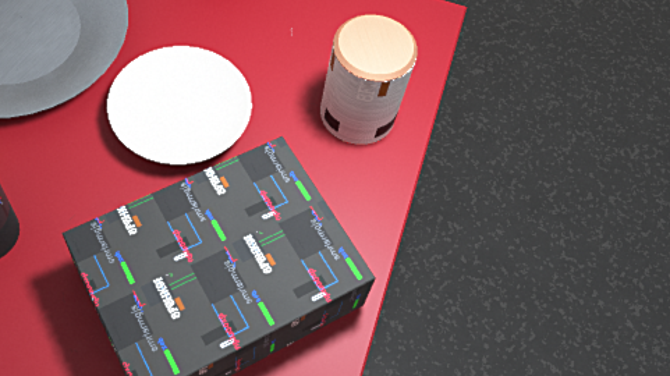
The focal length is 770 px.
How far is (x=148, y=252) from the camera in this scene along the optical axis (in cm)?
60.5

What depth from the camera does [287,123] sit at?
29.80 inches

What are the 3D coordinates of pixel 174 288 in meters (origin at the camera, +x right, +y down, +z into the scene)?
(-0.124, 0.078, 0.593)

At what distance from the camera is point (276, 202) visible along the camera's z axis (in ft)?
2.11

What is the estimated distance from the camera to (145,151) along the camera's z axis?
0.70 m

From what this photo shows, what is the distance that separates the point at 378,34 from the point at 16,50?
1.202 feet

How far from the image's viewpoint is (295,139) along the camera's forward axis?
74.9 centimetres

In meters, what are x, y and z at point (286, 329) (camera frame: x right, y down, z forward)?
(-0.038, 0.110, 0.603)

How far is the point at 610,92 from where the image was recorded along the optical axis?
1.91 m

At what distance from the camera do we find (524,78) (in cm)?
189.9

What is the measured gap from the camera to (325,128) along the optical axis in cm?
75.9
